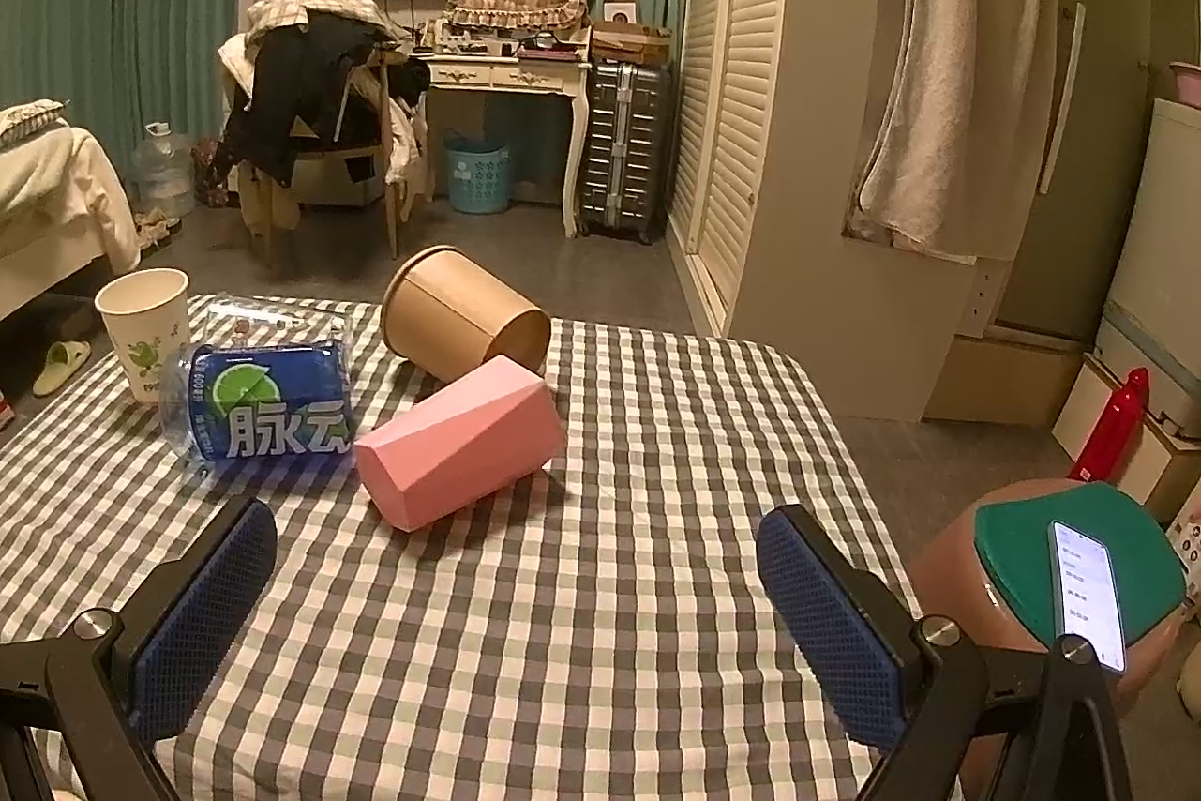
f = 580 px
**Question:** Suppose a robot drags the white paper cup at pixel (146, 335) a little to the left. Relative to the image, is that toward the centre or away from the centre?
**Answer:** away from the centre

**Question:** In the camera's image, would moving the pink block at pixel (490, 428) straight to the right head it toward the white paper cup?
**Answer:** no

